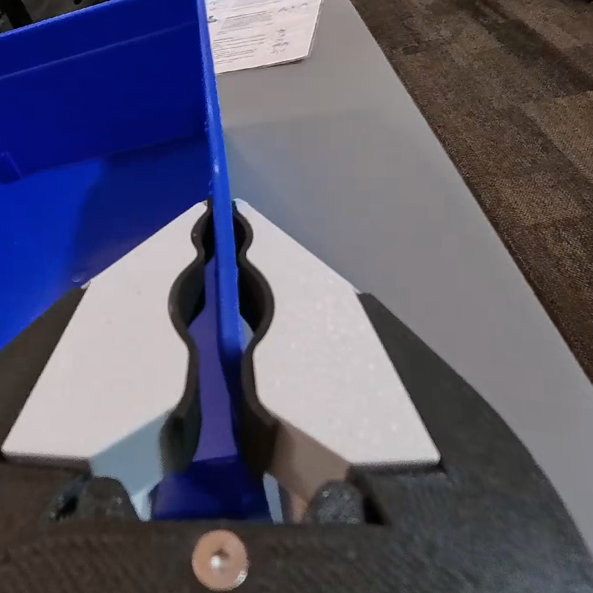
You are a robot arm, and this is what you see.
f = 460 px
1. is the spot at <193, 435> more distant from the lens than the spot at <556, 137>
No
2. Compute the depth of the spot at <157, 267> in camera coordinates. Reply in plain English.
It's roughly 97mm from the lens.
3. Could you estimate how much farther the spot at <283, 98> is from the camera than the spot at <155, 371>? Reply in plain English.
Something like 271mm.
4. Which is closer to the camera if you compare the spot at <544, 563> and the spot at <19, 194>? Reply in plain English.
I'd say the spot at <544, 563>.
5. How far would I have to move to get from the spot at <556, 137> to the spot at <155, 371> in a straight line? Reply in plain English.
I'd say 1563mm.
